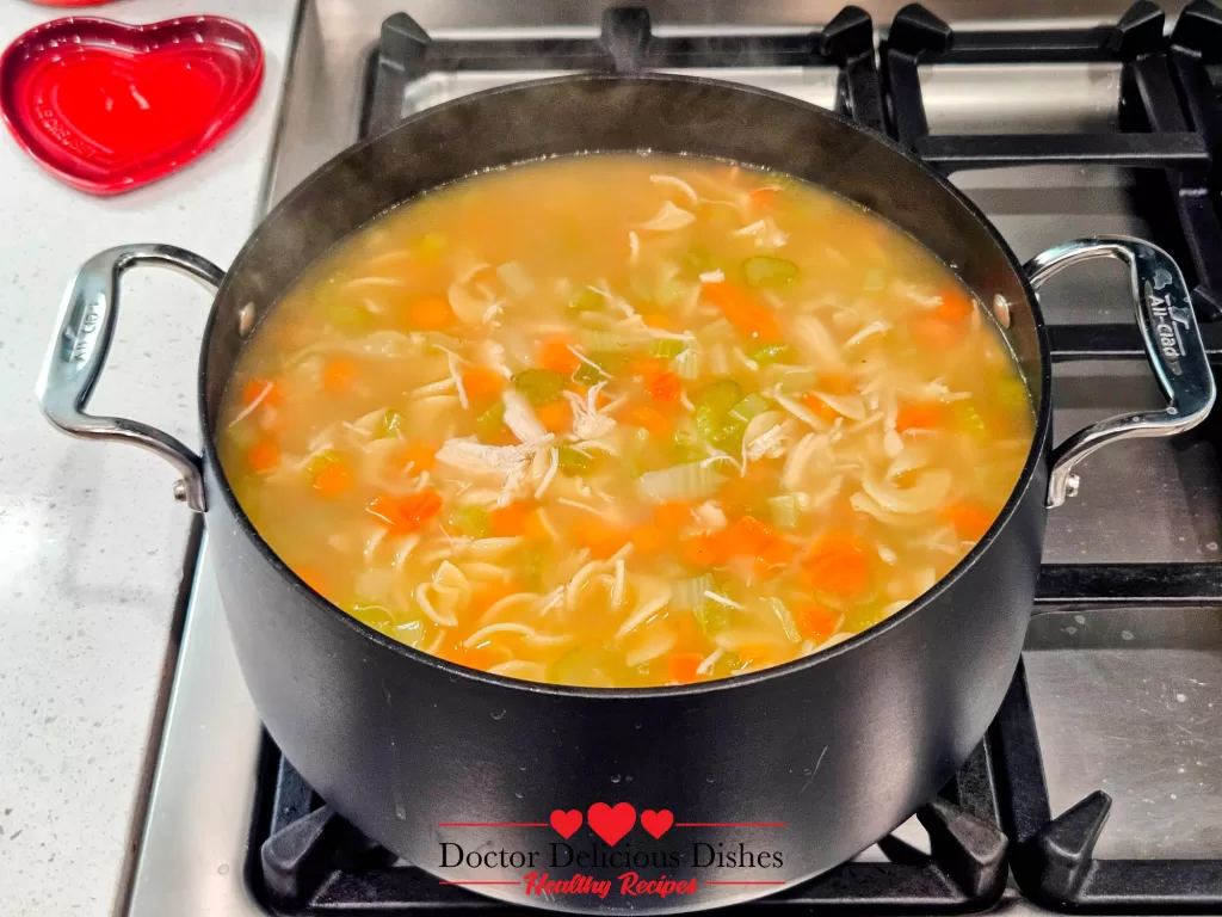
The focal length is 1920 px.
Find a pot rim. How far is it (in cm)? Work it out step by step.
Position in the image: (649, 691)
Opposite edges: (203, 453), (1047, 386)
Size in the image = √((1047 - 203)² + (453 - 386)²) = 847 px
Real size ≈ 23.4 cm
Distance from the camera = focal length · real size / size in the image = 1920 · 23.4 / 847 = 53.0 cm
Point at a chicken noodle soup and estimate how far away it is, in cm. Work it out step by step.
Position in the image: (622, 424)
Opposite edges: (218, 430), (1031, 412)
Size in the image = √((1031 - 218)² + (430 - 412)²) = 813 px
Real size ≈ 28.8 cm
Distance from the camera = focal length · real size / size in the image = 1920 · 28.8 / 813 = 68.0 cm
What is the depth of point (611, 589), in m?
0.63
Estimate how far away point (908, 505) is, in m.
0.66
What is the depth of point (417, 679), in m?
0.52
